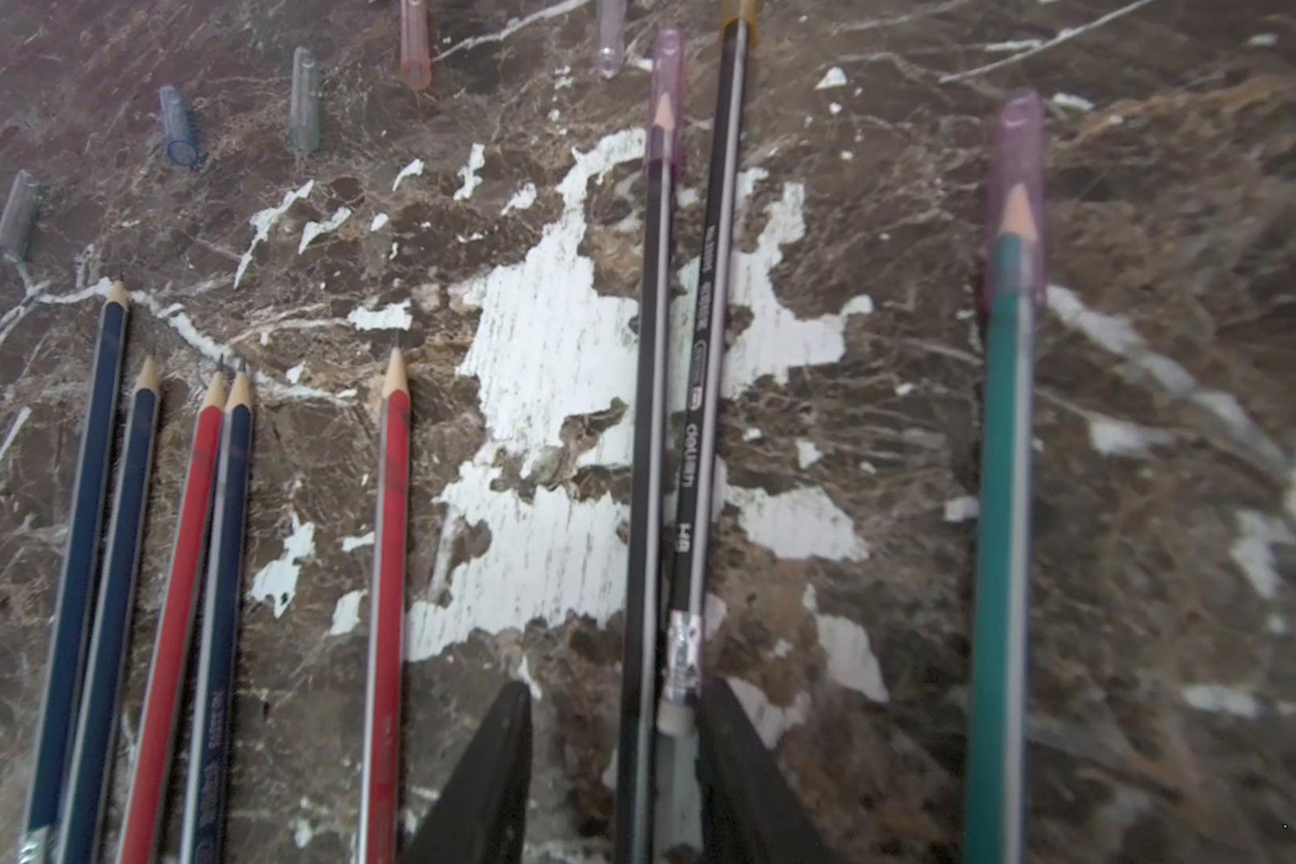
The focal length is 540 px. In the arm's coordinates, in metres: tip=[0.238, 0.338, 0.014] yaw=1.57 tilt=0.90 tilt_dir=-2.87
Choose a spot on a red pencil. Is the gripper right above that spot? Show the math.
Red pencil: at (166, 671)
Going straight down, the gripper lands at: (619, 709)
Gap right in the image ≈ -0.115 m
Gap up in the image ≈ 0.003 m
Image right, in the arm's axes = (cos(yaw), sin(yaw)) = (cos(1.57), sin(1.57)) = (0.001, 1.000)
Image up, in the arm's axes = (-sin(yaw), cos(yaw)) = (-1.000, 0.001)
Move = gap right × image right + gap up × image up = -0.115 × (0.001, 1.000) + 0.003 × (-1.000, 0.001) = (-0.003, -0.115) m
New position = tip + move = (0.238, 0.338) + (-0.003, -0.115) = (0.235, 0.223) m
Distance to move = √((-0.003)² + (-0.115)²) = 0.115 m
Lined up (within 0.02 m)? 0.115 ≥ 0.02, so no
